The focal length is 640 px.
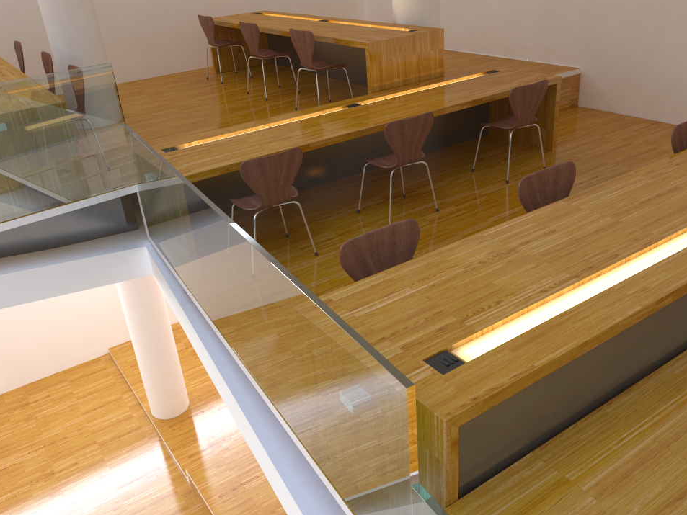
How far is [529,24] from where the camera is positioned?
6.64 metres

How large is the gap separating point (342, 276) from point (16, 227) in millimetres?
2124

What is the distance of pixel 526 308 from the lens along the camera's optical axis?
6.87 feet

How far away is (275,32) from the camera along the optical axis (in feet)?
19.7

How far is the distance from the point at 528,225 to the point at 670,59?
3872 millimetres

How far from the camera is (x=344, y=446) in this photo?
2.04m

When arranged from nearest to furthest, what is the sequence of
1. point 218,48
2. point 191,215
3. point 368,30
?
1. point 191,215
2. point 368,30
3. point 218,48

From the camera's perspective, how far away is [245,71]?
7.50 m

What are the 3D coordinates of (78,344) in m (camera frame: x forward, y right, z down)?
(8.26, -3.40, 1.12)

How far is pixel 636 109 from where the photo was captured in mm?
5925

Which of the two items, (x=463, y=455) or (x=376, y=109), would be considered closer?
(x=463, y=455)

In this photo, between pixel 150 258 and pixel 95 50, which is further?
pixel 95 50

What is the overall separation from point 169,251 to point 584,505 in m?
2.80

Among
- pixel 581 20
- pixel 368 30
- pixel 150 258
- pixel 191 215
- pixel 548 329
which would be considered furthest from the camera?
pixel 581 20

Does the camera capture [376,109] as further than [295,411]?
Yes

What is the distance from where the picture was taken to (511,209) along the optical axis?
4291 millimetres

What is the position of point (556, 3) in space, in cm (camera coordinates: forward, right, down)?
(629, 210, -251)

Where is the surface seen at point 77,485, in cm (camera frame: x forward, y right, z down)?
(646, -268, 229)

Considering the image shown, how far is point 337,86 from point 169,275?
3.13 metres

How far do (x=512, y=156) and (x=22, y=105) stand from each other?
3.58m

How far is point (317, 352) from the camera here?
2007mm

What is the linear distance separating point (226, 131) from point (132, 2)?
3.87 meters

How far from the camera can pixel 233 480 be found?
6057 mm
